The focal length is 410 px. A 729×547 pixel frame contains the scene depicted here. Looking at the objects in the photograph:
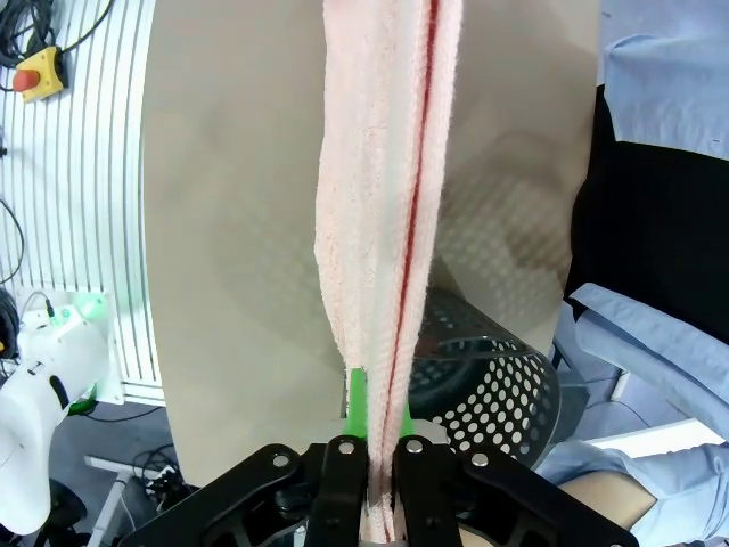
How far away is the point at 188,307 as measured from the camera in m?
0.522

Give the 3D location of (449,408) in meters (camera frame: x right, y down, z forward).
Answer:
(0.122, 0.187, 0.581)

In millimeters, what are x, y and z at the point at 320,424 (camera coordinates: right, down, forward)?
(-70, 219, 604)

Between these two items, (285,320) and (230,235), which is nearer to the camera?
(230,235)

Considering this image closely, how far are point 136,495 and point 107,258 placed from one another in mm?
1700

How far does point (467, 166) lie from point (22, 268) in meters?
0.823

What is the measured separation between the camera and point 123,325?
67.0cm

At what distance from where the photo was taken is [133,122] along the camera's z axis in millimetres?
565

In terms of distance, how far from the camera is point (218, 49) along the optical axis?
420 millimetres

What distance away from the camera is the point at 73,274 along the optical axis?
62.7cm

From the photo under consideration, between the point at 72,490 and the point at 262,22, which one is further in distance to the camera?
the point at 72,490

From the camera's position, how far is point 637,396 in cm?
183.8

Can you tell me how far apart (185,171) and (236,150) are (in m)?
0.071

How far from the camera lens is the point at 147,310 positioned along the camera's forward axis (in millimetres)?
667

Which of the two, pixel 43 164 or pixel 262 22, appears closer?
pixel 262 22

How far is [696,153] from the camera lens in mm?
335

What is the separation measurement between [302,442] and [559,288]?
1.522 feet
